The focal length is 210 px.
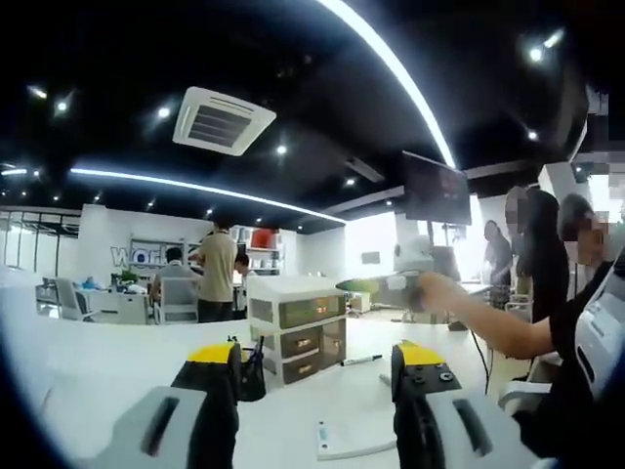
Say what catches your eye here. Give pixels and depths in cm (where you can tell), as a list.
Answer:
- flat white card (353,440)
- marker pen (358,361): 51.3 cm
- tabletop (118,366)

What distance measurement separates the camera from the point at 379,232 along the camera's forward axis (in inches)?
211.97

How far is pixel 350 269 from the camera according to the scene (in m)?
5.668

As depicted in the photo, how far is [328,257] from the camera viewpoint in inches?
232.66

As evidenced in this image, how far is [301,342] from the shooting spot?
1.410ft

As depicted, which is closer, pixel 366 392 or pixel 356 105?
pixel 366 392

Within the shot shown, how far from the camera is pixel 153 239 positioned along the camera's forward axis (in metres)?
3.727

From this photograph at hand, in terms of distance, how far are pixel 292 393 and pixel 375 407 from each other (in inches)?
7.04

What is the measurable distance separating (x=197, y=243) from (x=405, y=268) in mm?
5280

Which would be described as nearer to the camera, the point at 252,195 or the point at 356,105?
the point at 356,105

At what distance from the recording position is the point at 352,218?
19.113 feet

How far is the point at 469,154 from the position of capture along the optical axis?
2.579 m

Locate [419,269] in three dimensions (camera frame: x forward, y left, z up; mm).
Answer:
(342, -189, -39)

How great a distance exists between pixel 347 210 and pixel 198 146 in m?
4.311

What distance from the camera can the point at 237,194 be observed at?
375.6 cm

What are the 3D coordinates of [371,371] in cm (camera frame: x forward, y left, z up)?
(44.9, -14.3, -31.9)

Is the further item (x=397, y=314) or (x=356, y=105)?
(x=397, y=314)

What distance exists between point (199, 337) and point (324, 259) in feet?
17.416
